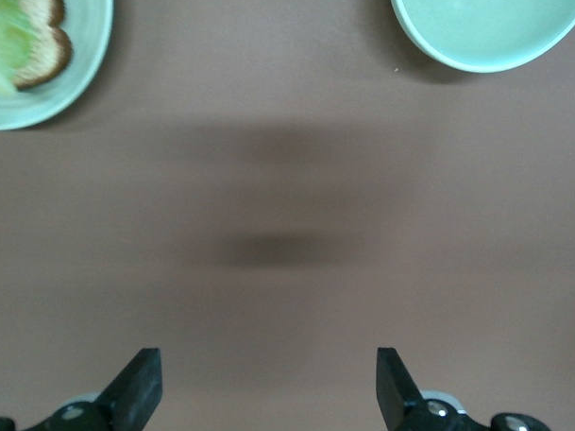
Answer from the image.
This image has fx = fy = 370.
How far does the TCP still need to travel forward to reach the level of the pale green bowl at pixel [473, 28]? About 11.9 cm.
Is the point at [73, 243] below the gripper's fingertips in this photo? No.
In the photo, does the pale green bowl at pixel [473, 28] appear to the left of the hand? No.
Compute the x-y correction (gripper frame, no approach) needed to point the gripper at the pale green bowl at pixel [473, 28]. 14.3 cm to the right; 19.1 cm up.
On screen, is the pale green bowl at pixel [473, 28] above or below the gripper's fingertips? Above.
